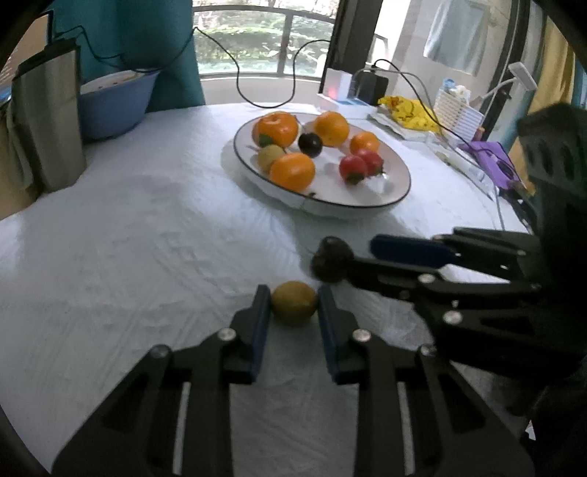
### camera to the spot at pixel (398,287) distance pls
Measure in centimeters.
9.8cm

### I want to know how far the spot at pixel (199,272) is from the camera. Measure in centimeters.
13.0cm

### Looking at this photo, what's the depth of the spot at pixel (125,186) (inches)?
6.5in

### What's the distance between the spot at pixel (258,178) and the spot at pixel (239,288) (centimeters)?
7.8cm

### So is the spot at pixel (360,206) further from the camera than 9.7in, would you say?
No

